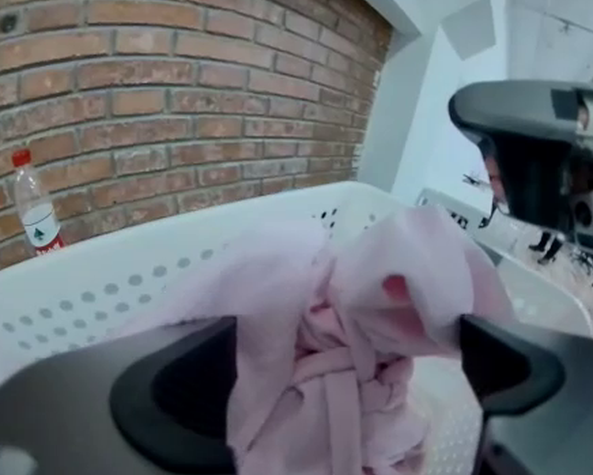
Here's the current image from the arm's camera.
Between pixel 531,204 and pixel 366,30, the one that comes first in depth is pixel 531,204.
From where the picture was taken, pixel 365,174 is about 85.2 centimeters away.
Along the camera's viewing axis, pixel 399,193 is 82.6 centimeters out.
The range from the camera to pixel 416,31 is 43.6 centimeters.
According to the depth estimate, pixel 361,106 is 67.5 centimeters from the camera.
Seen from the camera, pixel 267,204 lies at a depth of 15.4 centimeters.
